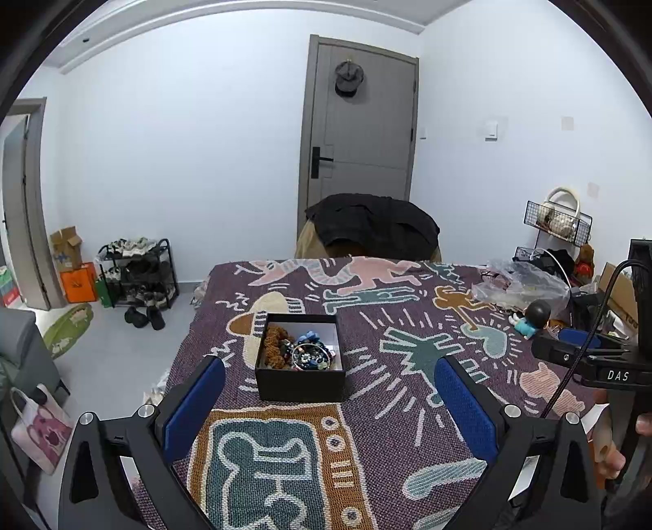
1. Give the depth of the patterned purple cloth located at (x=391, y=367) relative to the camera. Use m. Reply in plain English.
The camera is 0.352 meters from the patterned purple cloth located at (x=391, y=367).
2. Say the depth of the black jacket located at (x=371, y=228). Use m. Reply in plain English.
Depth: 0.839 meters.
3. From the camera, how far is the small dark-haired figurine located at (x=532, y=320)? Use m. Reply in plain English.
About 0.390 meters from the camera.
